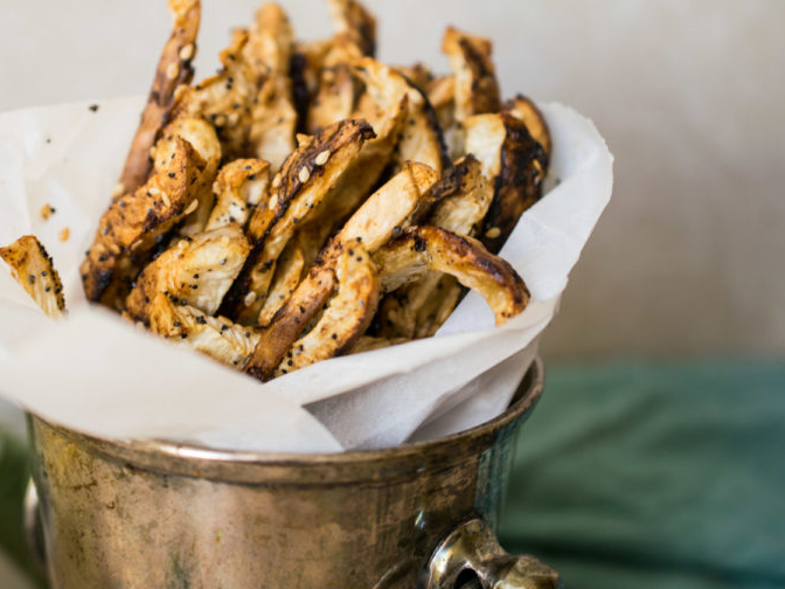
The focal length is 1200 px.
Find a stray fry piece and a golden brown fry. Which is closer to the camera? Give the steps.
Stray fry piece: pixel (162, 87), depth ≈ 31.4 cm
Golden brown fry: pixel (353, 235), depth ≈ 28.0 cm
Compare the depths: 28.0 < 31.4
Closer: golden brown fry
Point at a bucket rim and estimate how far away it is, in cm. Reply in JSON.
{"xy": [305, 463], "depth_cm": 26.0}
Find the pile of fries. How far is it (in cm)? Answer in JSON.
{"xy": [307, 196], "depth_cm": 28.4}
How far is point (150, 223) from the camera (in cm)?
28.9
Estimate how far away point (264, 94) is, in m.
0.322
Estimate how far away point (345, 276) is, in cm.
26.8
